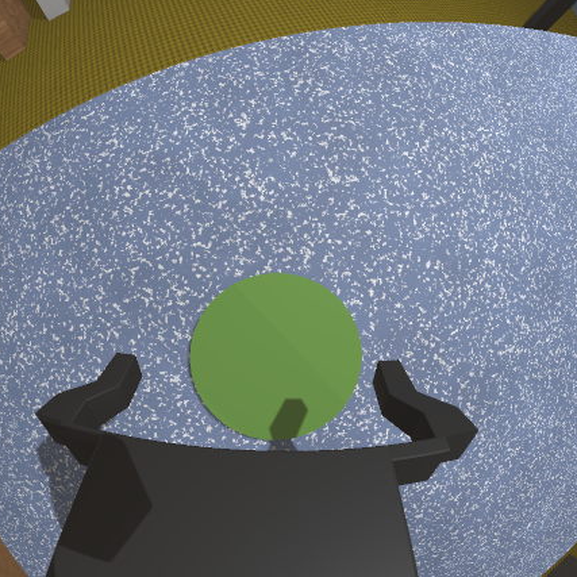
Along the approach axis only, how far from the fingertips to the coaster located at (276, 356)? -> about 46 millimeters
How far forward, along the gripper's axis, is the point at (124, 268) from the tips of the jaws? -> about 70 millimeters
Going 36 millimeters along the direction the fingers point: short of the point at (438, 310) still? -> yes
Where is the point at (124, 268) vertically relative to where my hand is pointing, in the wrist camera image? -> 12 millimeters up
